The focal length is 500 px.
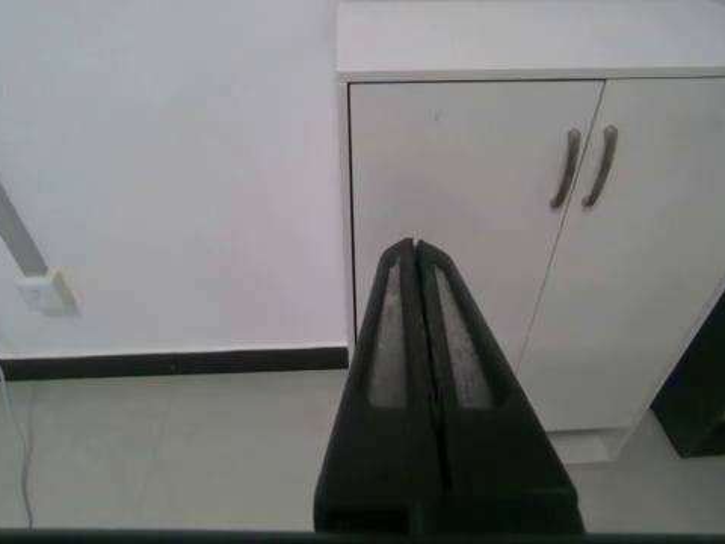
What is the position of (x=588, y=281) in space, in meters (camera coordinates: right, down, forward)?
(0.299, 0.013, 0.646)

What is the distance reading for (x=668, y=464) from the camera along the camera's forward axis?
99.6 cm

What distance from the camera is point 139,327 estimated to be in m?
1.06

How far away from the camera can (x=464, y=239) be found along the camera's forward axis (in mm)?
585

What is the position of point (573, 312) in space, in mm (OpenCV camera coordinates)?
(295, 56, 683)

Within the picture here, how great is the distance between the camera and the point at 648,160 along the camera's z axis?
0.53m

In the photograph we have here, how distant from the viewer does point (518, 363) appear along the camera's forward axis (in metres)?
0.75

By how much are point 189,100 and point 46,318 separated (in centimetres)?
60.4

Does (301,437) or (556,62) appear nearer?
(556,62)

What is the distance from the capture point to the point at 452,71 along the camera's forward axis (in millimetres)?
454

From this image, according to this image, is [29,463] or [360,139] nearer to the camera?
[360,139]

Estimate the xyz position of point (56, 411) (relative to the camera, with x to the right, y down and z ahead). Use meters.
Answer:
(-0.673, 0.308, 1.095)

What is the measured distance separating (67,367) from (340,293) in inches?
25.76

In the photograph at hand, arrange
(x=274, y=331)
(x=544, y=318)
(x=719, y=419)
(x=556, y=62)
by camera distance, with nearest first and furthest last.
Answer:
(x=556, y=62)
(x=544, y=318)
(x=719, y=419)
(x=274, y=331)

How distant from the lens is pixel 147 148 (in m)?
0.80

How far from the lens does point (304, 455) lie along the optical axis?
39.97 inches

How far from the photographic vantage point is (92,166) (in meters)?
0.82

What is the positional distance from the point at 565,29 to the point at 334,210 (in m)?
0.46

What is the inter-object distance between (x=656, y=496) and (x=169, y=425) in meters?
1.01

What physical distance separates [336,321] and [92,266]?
19.20 inches

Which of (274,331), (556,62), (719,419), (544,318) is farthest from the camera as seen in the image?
(274,331)

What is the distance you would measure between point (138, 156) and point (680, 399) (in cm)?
110.3

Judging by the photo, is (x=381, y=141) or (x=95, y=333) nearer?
(x=381, y=141)
